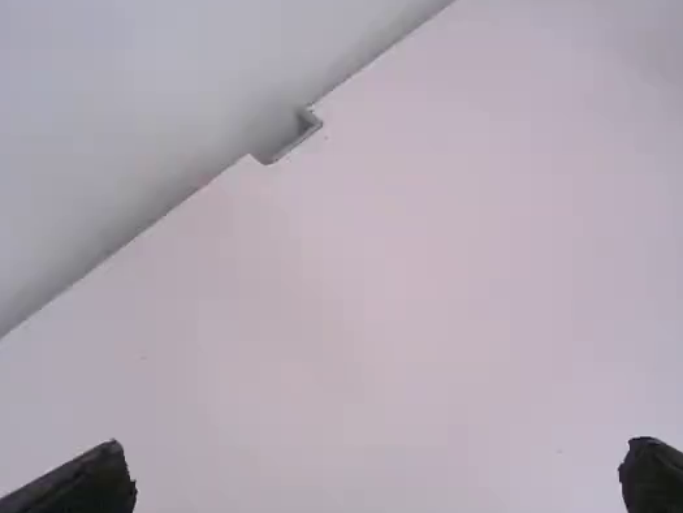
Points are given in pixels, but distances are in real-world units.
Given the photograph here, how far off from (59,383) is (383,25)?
0.423 meters

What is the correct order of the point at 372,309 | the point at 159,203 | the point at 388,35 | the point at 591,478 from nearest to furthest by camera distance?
the point at 591,478 < the point at 372,309 < the point at 159,203 < the point at 388,35

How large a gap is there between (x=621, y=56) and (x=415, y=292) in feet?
0.890

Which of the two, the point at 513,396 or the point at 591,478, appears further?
the point at 513,396

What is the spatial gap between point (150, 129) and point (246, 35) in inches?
4.34

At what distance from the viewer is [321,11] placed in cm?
46.1

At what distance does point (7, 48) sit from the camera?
34.4cm

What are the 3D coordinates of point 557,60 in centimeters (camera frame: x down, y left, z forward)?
(-16.6, -18.4, 42.7)

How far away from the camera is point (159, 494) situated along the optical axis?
0.306 metres

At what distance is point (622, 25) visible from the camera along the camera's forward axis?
43.1cm

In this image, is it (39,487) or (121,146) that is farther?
(121,146)

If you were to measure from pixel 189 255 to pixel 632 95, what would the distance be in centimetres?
36.9

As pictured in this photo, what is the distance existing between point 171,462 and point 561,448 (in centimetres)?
23.2

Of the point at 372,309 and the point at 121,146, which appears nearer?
the point at 372,309

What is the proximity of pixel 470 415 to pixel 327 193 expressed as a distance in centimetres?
20.9

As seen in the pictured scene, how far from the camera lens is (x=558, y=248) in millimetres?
327

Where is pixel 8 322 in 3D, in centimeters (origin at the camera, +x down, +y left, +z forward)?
(5.6, 27.9, 44.0)

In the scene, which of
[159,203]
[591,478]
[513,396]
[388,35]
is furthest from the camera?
[388,35]

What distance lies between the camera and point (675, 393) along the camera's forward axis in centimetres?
25.8

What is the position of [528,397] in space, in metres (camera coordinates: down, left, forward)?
(0.080, -0.107, 0.278)

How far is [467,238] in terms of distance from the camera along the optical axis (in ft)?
1.147

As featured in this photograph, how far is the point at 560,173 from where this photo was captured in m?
0.360

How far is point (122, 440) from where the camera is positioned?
334 millimetres
